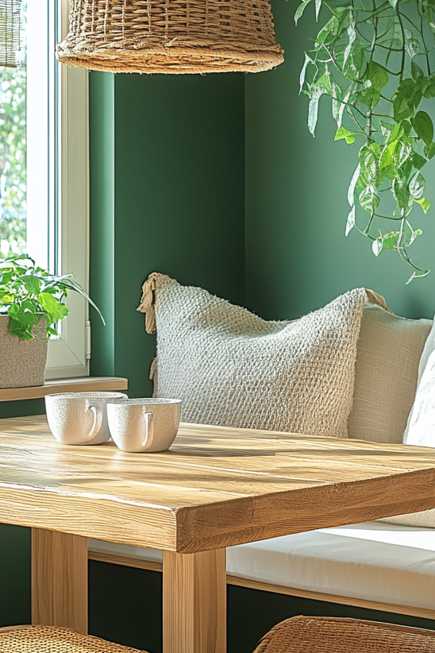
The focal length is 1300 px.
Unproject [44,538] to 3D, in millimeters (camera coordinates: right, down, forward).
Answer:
(-343, 419, 2607)

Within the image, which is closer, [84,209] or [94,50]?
[94,50]

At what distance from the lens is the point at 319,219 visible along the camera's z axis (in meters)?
3.62

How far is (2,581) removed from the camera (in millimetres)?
3203

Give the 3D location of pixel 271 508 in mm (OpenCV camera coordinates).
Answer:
(76, 255, 1835)

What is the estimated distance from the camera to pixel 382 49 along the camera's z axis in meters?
3.43

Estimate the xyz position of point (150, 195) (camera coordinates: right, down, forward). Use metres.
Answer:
(-0.18, -0.36, 3.57)

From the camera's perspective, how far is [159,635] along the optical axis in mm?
3379

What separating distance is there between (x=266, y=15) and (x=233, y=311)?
4.36 ft

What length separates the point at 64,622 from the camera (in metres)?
2.62

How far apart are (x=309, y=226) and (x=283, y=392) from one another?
2.08ft

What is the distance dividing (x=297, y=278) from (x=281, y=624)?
162 cm

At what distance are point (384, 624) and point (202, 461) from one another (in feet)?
1.41

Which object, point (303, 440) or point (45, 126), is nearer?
point (303, 440)

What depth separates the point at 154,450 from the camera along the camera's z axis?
2.25 meters

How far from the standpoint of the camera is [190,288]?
3537 millimetres

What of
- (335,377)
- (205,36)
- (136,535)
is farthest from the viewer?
(335,377)

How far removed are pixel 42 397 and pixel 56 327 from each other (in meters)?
0.31

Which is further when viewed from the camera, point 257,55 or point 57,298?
point 57,298

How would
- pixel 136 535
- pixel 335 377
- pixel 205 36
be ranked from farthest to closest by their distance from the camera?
pixel 335 377, pixel 205 36, pixel 136 535

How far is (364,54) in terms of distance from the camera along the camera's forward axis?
10.3 ft

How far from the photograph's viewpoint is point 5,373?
3.13 m

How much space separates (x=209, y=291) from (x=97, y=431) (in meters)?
1.44
